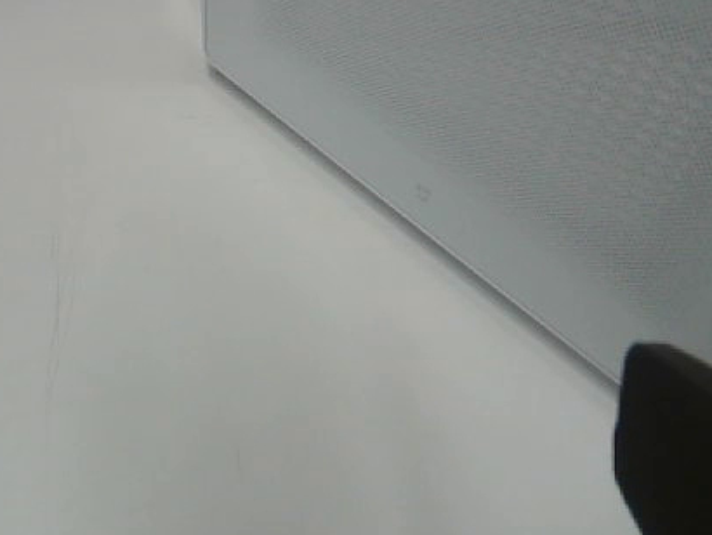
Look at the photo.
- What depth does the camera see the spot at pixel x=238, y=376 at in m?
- 0.397 meters
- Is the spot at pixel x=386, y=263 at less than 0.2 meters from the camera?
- no
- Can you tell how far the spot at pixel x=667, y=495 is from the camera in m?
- 0.115 meters
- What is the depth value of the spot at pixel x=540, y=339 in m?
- 0.432 meters
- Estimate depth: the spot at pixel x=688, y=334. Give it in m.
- 0.363 meters
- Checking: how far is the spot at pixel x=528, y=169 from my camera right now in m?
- 0.377 meters
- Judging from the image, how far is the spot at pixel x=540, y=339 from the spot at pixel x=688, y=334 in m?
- 0.082 meters
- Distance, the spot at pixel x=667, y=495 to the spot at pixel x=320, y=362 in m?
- 0.298 meters
